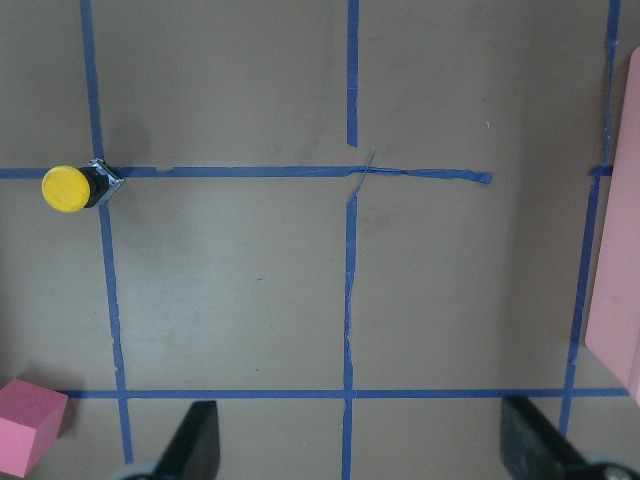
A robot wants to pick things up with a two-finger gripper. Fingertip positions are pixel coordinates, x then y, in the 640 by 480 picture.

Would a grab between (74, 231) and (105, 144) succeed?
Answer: Yes

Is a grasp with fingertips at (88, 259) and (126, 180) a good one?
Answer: No

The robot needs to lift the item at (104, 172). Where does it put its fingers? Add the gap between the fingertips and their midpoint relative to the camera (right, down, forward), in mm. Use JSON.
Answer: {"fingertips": [[74, 153], [92, 219]], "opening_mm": 59, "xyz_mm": [-209, -48, 407]}

